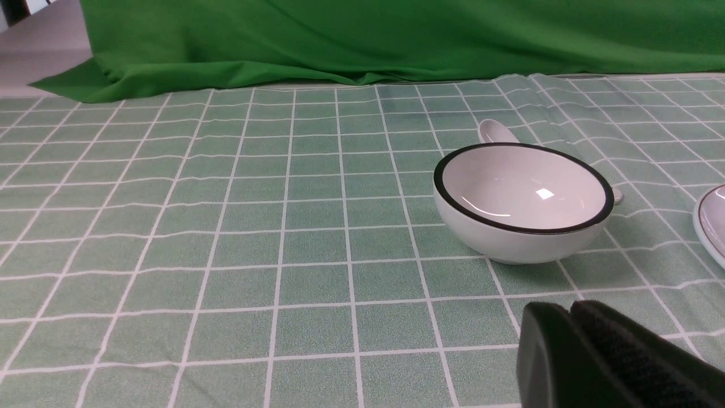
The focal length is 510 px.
**Question:** I'd like the distance from the camera to pixel (367,281). Measure in cm.
**Answer:** ~33.4 centimeters

**Question:** Estimate the camera's range to pixel (55,392). Measure in cm.
**Answer:** ~26.5 centimeters

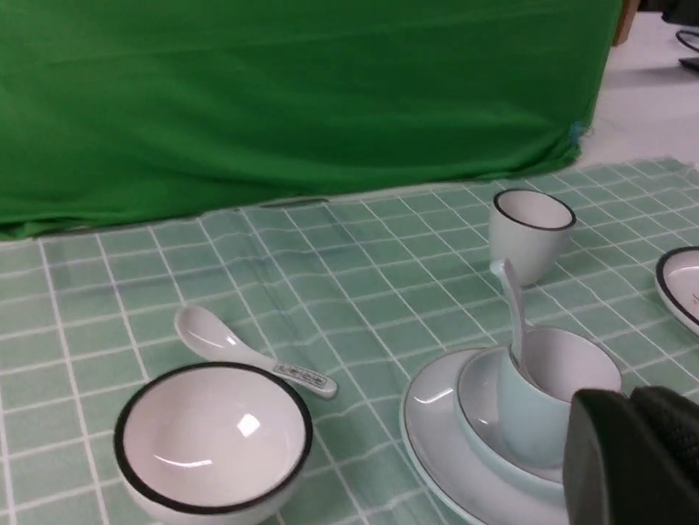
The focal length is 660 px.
**Question:** I'd like the distance from the camera to pixel (559,444). Measure in cm.
**Answer:** ~41.4 centimeters

**Question:** Estimate the camera's range to pixel (151,479). Measure in cm.
**Answer:** ~36.3 centimeters

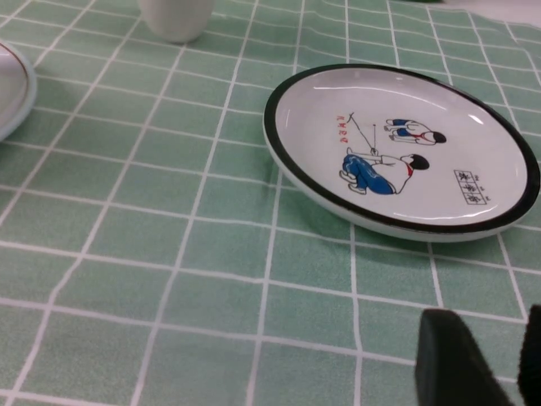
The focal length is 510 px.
**Question:** I'd like the distance from the camera to pixel (327,334). Measure in cm.
**Answer:** ~25.9 centimeters

**Question:** Estimate the camera's range to pixel (72,117). Measure in cm.
**Answer:** ~36.3 centimeters

